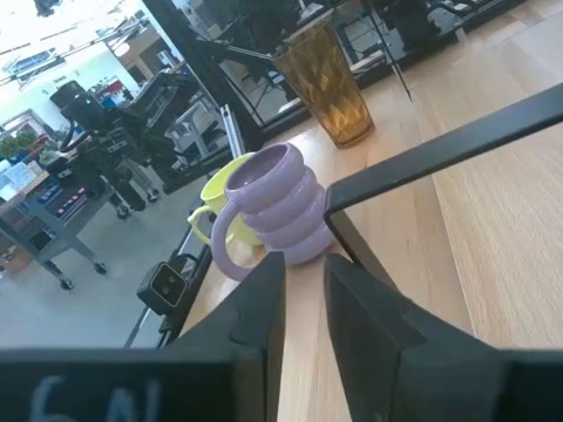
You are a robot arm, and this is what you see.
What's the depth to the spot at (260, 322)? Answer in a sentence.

I'd estimate 6.6 centimetres.

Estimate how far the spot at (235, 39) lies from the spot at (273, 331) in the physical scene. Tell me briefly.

Estimated: 73.6 centimetres.

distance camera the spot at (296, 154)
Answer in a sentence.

Its depth is about 37.0 centimetres.

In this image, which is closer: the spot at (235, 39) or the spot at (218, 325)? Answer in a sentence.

The spot at (218, 325) is the nearer one.

